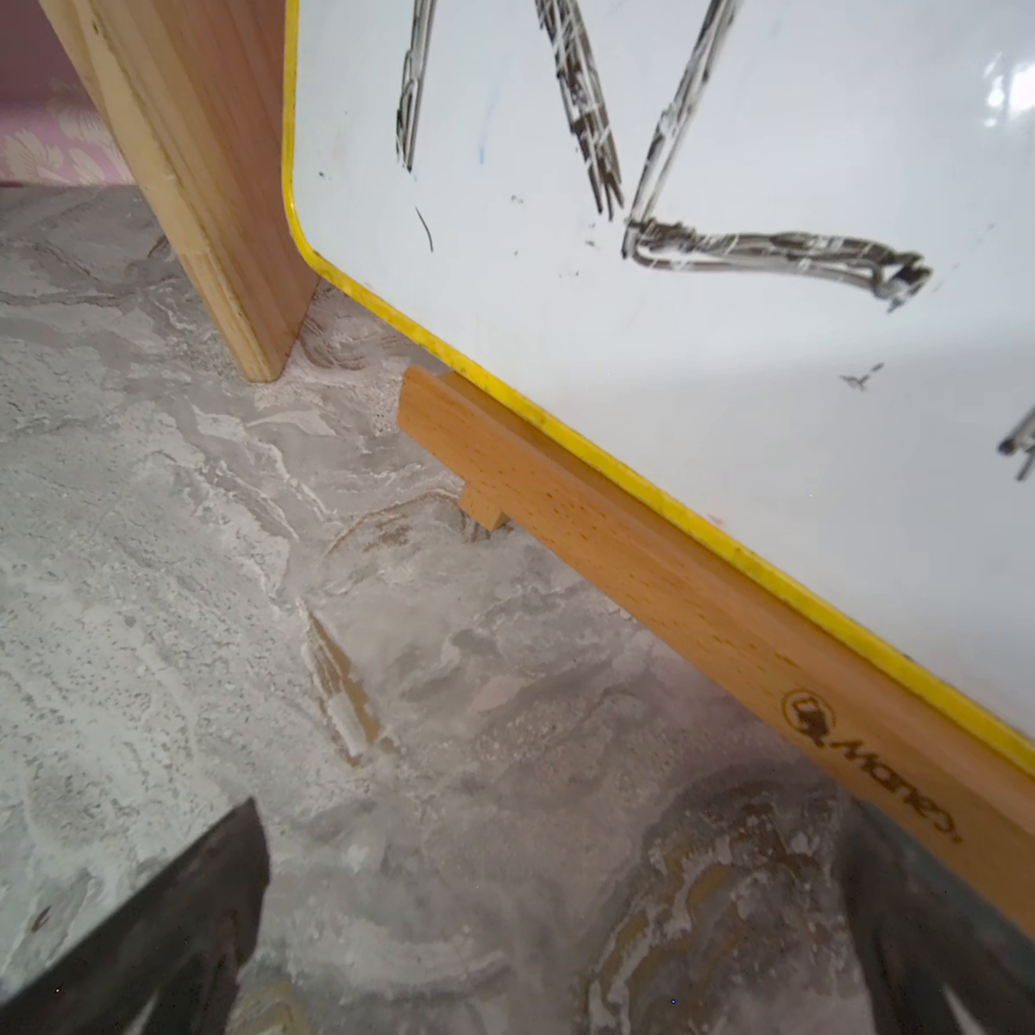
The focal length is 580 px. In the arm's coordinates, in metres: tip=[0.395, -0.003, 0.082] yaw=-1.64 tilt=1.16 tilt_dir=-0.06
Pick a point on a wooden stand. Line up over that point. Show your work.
Wooden stand: pixel (701, 592)
Where the gripper would land: (550, 906)
Gap right in the image ~ 0.034 m
Gap up in the image ~ 0.047 m
Image right, in the arm's axes = (cos(yaw), sin(yaw)) = (cos(-1.64), sin(-1.64)) = (-0.069, -0.998)
Image up, in the arm's axes = (-sin(yaw), cos(yaw)) = (0.998, -0.069)
Move = gap right * image right + gap up * image up = 0.034 * (-0.069, -0.998) + 0.047 * (0.998, -0.069) = (0.045, -0.037) m
Target = tip + move = (0.395, -0.003) + (0.045, -0.037) = (0.440, -0.040) m
Distance to move = sqrt(0.045**2 + (-0.037)**2) = 0.058 m
Lined up already (within 0.02 m)? 0.058 >= 0.02, so no
